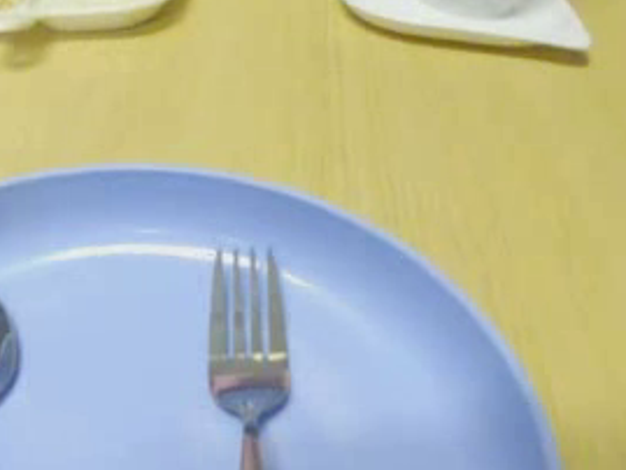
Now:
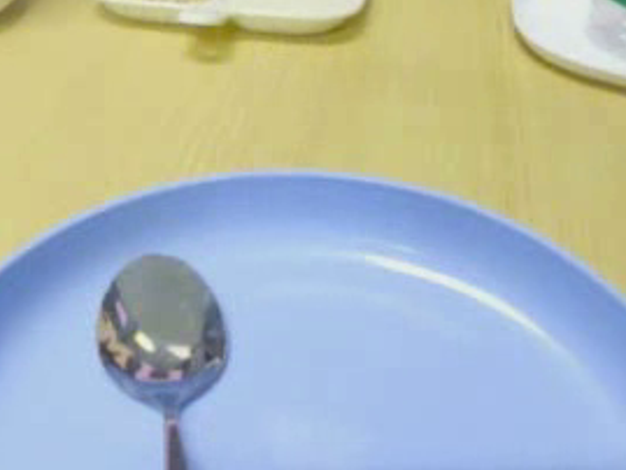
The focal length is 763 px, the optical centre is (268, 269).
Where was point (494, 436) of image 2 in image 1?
[298, 421]
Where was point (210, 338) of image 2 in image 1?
out of view
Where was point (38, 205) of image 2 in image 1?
out of view
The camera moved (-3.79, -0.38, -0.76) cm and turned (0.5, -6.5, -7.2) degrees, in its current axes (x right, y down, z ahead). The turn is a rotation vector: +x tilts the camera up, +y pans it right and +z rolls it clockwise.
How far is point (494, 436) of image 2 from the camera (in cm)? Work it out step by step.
In image 1: (298, 421)
Lens distortion: too large to triangulate
Depth by eye ≈ 19.6 cm
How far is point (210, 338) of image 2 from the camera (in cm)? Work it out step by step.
In image 1: out of view, so can't triangulate
Depth by eye ≈ 21.5 cm
